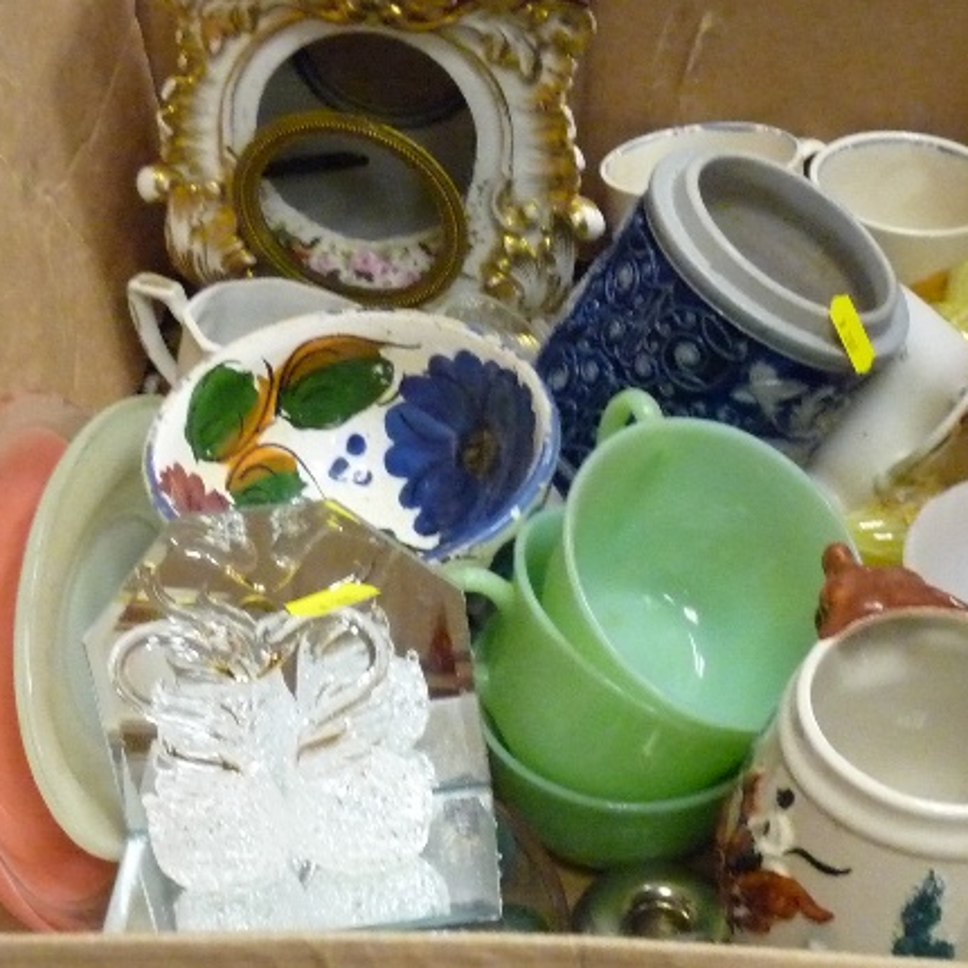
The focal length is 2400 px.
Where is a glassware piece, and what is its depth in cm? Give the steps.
Pixel: (293, 730)
Endpoints: (203, 518), (374, 924)
Size in pixels = sqrt((374 - 203)^2 + (924 - 518)^2) = 441 px
Real size ≈ 10.8 cm
Depth = focal length * real size / size in pixels = 2400 * 10.8 / 441 = 58.8 cm
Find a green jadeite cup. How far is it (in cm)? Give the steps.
Pixel: (689, 563)
Endpoints: (626, 392), (753, 735)
Size in pixels = sqrt((753 - 626)^2 + (735 - 392)^2) = 366 px
Real size ≈ 10.0 cm
Depth = focal length * real size / size in pixels = 2400 * 10.0 / 366 = 65.6 cm
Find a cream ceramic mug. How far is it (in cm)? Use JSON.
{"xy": [928, 802], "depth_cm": 52.2}
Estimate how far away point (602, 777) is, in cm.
60.0
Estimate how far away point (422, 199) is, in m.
0.756
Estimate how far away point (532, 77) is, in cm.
71.3
